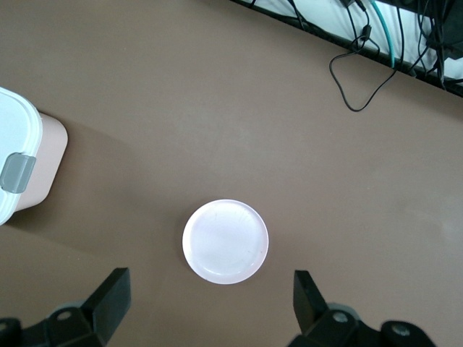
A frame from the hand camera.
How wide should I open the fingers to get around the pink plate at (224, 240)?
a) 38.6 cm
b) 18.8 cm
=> b
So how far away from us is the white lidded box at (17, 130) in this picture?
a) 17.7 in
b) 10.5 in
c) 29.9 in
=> a
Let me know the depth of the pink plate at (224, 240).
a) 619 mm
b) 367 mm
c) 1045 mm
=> a
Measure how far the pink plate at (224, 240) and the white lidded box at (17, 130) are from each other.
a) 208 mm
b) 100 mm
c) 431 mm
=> c
